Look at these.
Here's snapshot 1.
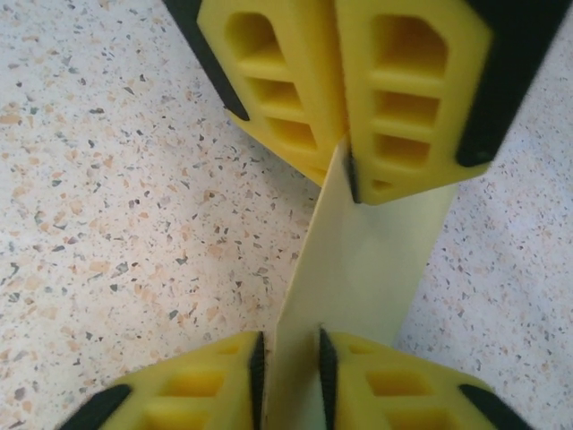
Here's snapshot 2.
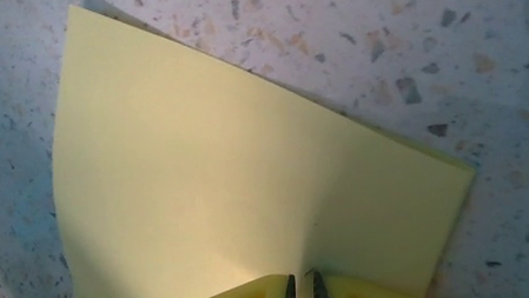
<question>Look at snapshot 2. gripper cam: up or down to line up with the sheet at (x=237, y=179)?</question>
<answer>up</answer>
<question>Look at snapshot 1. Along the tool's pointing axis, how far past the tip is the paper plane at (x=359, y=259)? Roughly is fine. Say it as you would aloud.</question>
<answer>three centimetres</answer>
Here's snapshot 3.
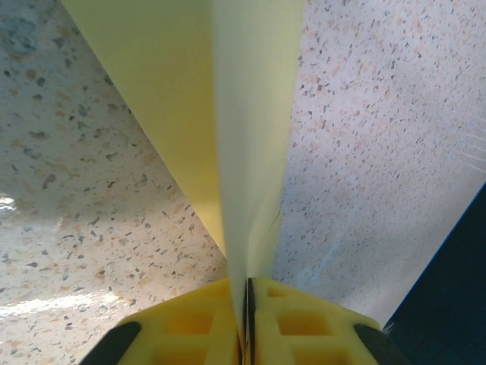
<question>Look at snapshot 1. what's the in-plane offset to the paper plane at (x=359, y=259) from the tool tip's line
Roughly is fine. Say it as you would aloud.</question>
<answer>right by two centimetres, up by one centimetre</answer>
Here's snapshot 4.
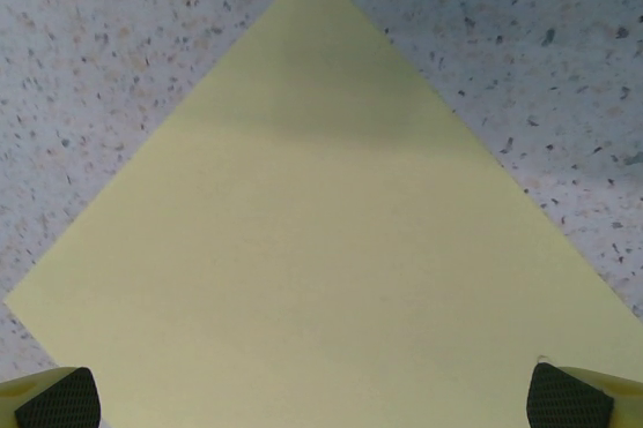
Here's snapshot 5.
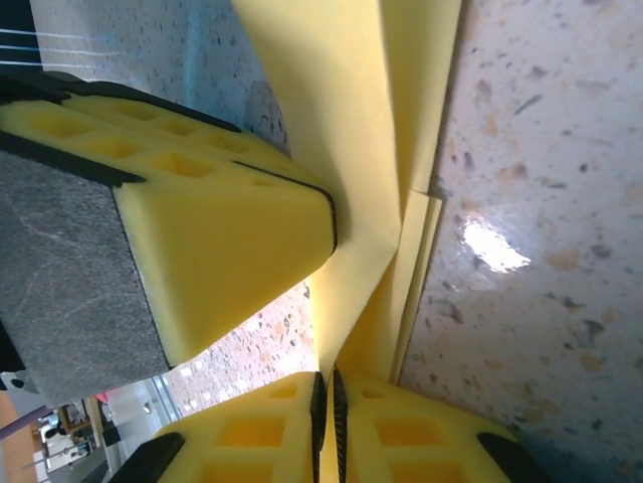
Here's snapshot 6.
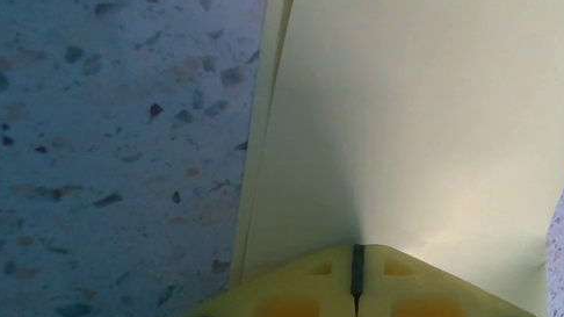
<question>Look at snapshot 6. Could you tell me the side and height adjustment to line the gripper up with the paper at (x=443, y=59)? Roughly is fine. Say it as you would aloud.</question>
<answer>right by two centimetres, up by four centimetres</answer>
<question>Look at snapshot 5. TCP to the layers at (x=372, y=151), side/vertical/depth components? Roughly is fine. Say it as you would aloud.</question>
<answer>right by one centimetre, up by six centimetres, forward by zero centimetres</answer>
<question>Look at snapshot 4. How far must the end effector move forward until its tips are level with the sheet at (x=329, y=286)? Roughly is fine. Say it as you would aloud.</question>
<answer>seven centimetres</answer>
